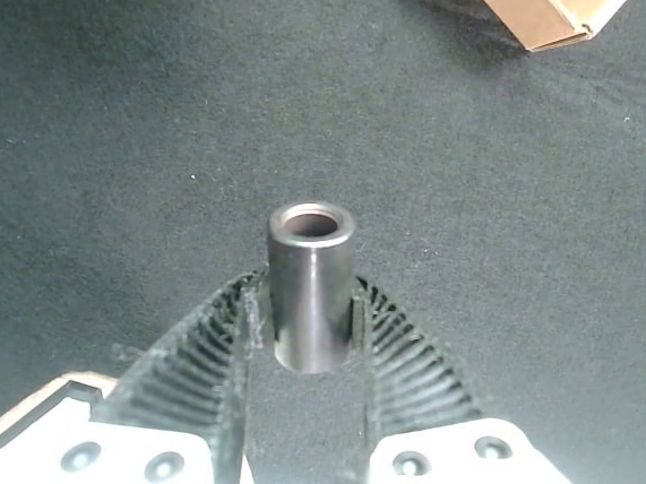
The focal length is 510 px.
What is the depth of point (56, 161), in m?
0.207
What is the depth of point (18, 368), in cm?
21.2
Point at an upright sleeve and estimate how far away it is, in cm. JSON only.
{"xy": [313, 264], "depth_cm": 11.3}
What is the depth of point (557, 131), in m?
0.252
